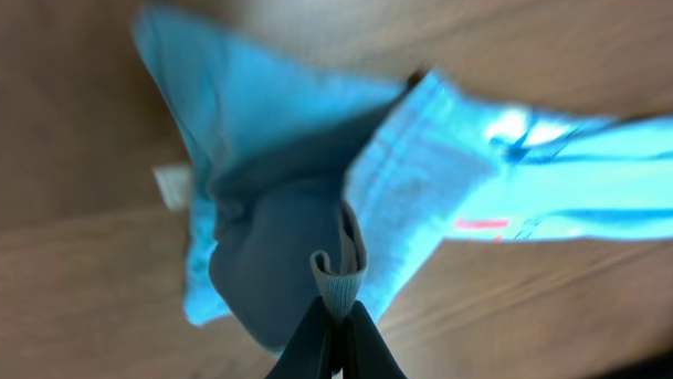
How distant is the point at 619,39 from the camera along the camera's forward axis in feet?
0.820

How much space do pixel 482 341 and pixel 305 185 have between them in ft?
0.905

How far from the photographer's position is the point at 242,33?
19.9 cm

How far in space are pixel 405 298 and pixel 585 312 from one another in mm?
229

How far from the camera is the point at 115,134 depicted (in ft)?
0.684

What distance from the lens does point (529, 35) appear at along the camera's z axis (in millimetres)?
235

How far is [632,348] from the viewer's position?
449mm

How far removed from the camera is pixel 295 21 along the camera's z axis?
202 mm

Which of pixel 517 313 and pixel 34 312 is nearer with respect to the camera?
pixel 34 312

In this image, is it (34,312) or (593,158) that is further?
(593,158)

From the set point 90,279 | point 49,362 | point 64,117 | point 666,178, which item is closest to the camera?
point 64,117

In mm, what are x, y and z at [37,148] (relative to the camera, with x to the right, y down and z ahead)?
(-170, -23, 203)

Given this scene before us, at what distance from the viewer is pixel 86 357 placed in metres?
0.275

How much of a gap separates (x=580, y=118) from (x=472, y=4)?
133 millimetres

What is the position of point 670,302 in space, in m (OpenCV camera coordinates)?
(0.397, 0.134, 0.420)

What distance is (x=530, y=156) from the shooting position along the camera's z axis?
0.276 m

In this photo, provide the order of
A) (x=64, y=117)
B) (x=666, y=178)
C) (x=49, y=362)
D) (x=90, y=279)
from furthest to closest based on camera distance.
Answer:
(x=666, y=178) > (x=49, y=362) > (x=90, y=279) > (x=64, y=117)

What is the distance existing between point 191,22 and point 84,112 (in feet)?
0.259

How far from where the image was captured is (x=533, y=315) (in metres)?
0.374

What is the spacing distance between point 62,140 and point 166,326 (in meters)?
0.155

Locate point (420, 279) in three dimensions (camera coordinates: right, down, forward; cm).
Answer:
(7.4, 7.8, 31.4)

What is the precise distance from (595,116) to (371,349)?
30.0 centimetres
